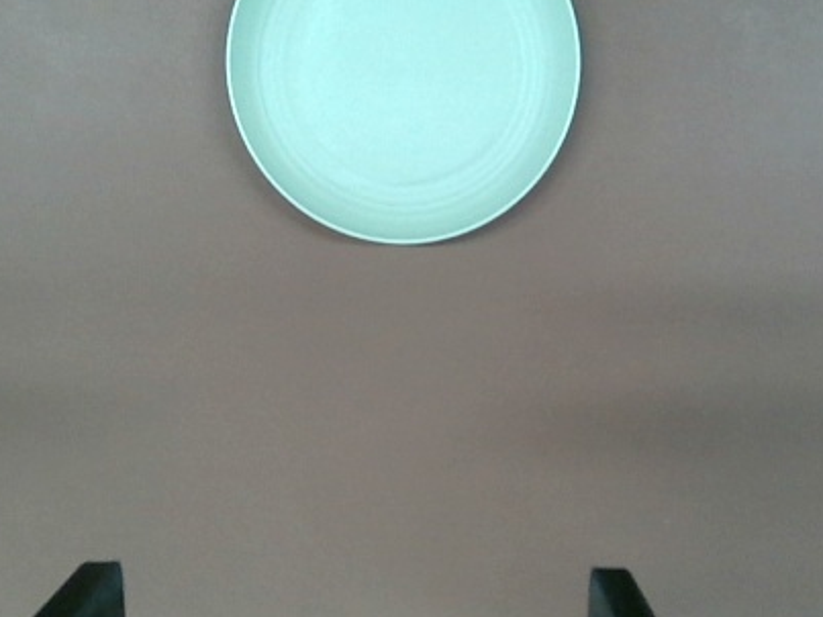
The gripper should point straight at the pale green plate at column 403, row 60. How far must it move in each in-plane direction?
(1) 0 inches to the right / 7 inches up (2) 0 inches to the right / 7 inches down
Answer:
1
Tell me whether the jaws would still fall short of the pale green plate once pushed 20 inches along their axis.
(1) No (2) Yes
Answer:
1
